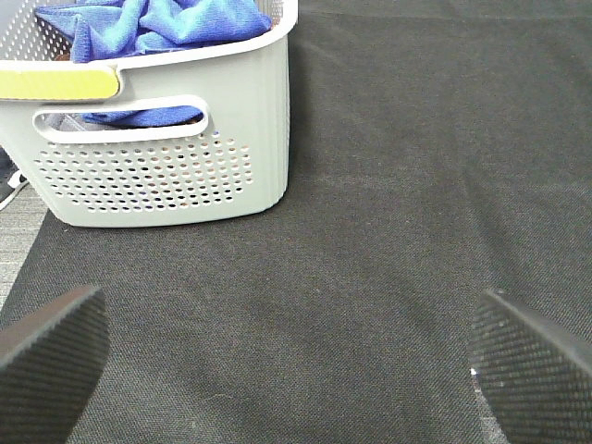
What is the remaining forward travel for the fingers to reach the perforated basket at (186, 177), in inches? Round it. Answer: 11 in.
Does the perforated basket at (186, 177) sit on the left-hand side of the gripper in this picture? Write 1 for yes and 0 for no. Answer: 1
